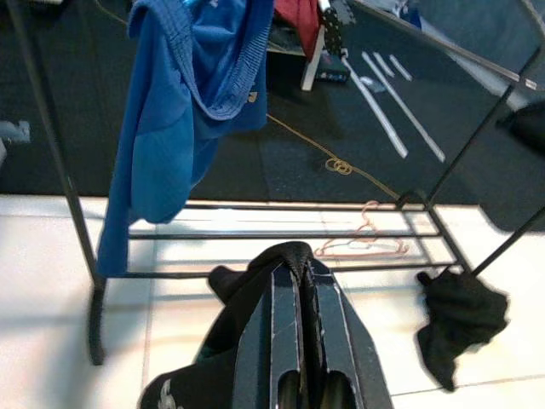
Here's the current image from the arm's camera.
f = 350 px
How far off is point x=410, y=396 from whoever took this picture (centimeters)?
approx. 89.2 centimeters

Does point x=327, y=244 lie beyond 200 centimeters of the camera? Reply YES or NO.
NO

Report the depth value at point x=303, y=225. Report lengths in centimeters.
approx. 117.6 centimeters

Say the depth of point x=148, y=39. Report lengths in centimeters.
approx. 37.0 centimeters

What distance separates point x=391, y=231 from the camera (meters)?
approx. 1.260 meters

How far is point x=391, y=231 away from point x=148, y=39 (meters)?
approx. 1.082 meters

